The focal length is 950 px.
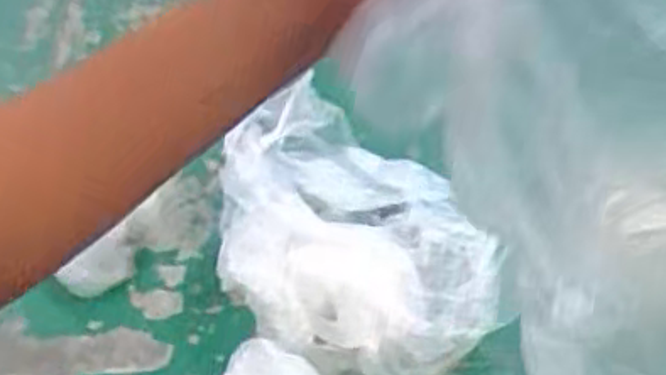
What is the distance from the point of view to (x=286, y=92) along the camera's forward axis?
109.4 centimetres

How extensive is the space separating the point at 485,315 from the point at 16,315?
1.600 ft

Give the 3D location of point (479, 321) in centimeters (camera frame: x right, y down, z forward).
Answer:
(14.5, 13.3, 92.6)

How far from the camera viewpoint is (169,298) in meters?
1.05

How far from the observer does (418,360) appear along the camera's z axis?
90.8 cm

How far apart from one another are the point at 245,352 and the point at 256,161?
262 mm

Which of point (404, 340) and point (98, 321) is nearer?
point (404, 340)

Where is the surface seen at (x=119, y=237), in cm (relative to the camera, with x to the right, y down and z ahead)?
(-24.6, 5.8, 109.3)

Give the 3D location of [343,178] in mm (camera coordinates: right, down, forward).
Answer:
(13, -10, 1098)

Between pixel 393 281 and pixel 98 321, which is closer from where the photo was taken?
pixel 393 281

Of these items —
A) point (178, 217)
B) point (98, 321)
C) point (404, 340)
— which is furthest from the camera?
point (178, 217)

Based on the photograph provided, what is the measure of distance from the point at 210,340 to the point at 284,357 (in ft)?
0.82

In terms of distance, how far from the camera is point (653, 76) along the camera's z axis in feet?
1.39

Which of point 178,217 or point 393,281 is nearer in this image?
point 393,281

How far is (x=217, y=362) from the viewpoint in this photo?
3.223 feet

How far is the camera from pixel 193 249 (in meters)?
1.10

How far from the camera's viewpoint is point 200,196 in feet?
3.86

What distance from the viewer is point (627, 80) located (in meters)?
0.43

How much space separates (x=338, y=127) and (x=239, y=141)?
16.5cm

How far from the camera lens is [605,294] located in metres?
0.57

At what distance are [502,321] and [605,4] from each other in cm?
57.0

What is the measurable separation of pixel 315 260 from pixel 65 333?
287mm

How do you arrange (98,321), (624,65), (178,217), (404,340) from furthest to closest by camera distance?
(178,217), (98,321), (404,340), (624,65)
